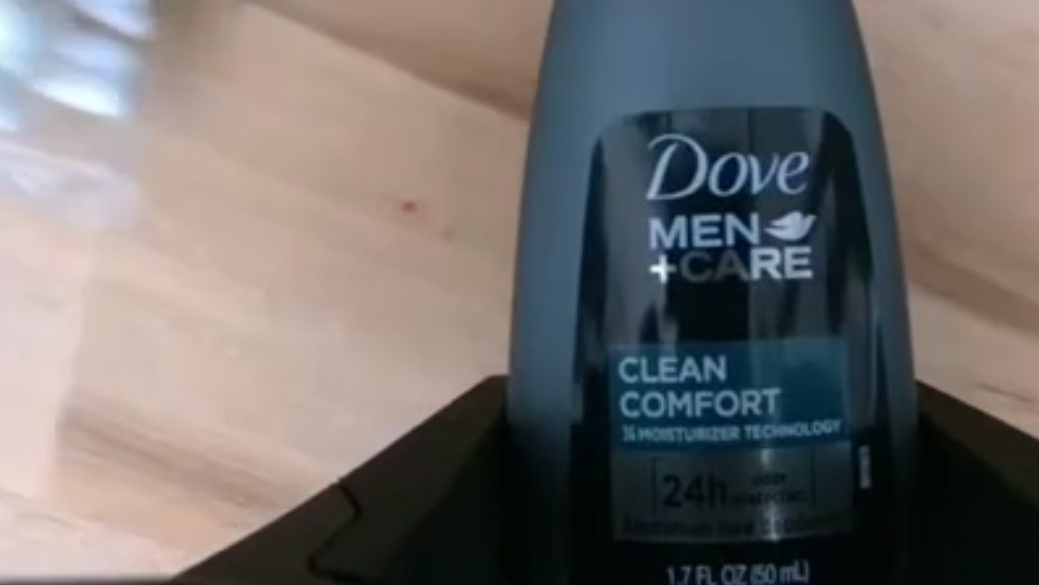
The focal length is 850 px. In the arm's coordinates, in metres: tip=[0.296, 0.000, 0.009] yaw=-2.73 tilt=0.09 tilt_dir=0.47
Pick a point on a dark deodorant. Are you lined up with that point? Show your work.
Dark deodorant: pixel (717, 295)
Spot straight below the gripper: (707, 423)
Offset right in the image: about 0.000 m
Offset up in the image: about 0.026 m
Image right, in the arm's axes = (cos(yaw), sin(yaw)) = (cos(-2.73), sin(-2.73)) = (-0.916, -0.400)
Image up, in the arm's axes = (-sin(yaw), cos(yaw)) = (0.400, -0.916)
Move = offset right * image right + offset up * image up = 0.000 * (-0.916, -0.400) + 0.026 * (0.400, -0.916) = (0.010, -0.024) m
New position = tip + move = (0.296, 0.000) + (0.010, -0.024) = (0.306, -0.024) m
Length of the move = sqrt(0.010^2 + (-0.024)^2) = 0.026 m
Lined up (within 0.02 m)? 0.026 >= 0.02, so no
